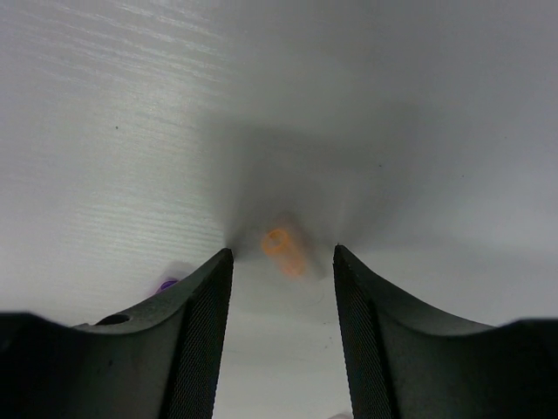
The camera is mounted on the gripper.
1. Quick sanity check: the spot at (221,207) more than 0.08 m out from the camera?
yes
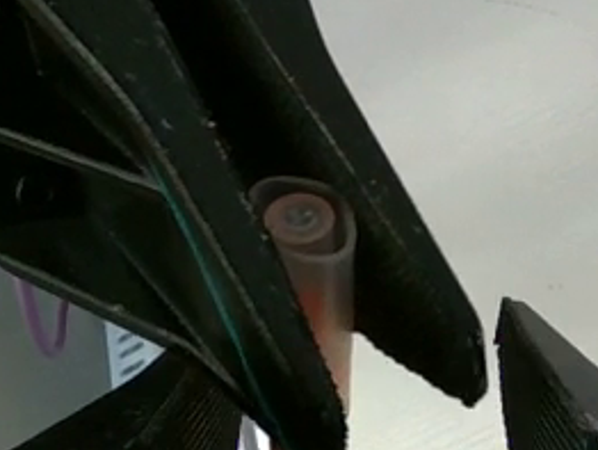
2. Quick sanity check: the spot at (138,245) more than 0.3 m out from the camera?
no
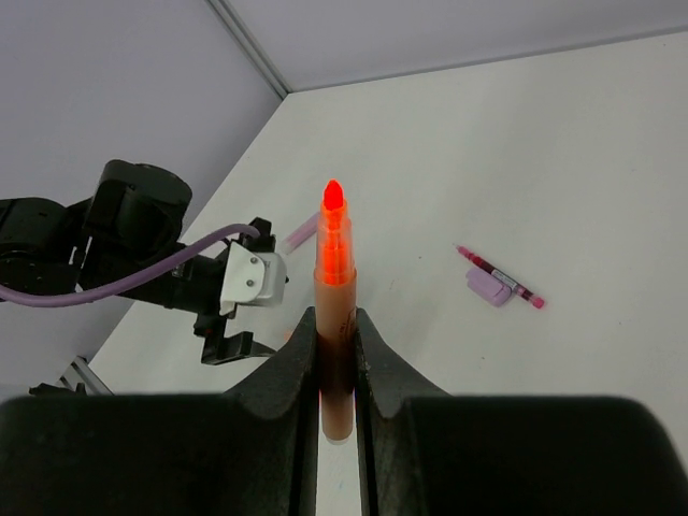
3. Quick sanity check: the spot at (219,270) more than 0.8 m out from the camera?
no
